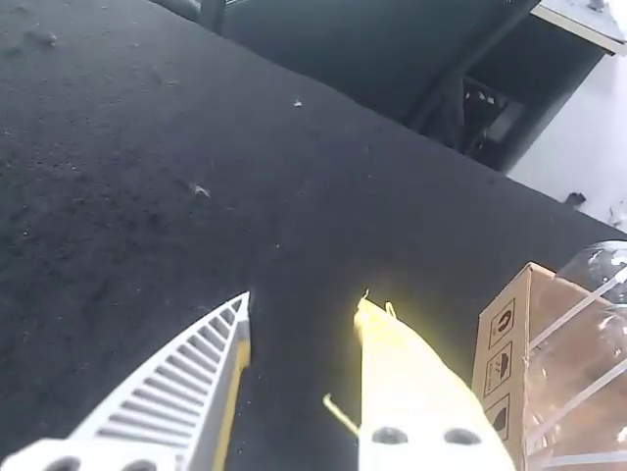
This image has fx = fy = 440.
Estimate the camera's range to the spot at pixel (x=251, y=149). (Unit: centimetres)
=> approx. 32.5 centimetres
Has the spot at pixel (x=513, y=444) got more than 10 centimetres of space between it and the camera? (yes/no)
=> yes
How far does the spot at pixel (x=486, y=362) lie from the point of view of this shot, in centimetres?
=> approx. 24.2 centimetres
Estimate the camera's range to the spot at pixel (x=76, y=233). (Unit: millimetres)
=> approx. 231 millimetres
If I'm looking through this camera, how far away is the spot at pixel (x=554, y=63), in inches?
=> approx. 50.7 inches
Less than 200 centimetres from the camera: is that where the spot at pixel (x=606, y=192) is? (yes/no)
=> yes
